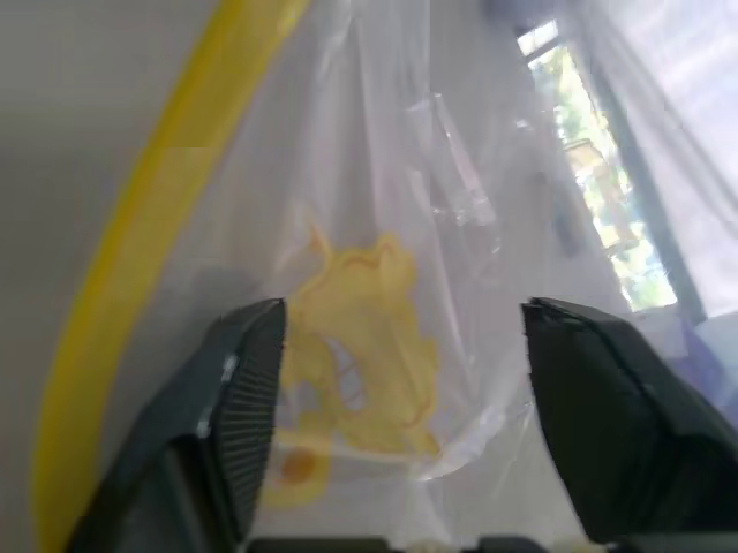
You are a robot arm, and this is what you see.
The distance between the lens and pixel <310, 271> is 13.1 centimetres.
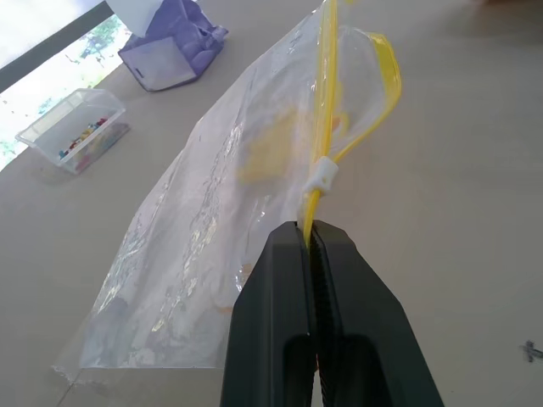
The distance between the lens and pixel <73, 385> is 18.4 centimetres.
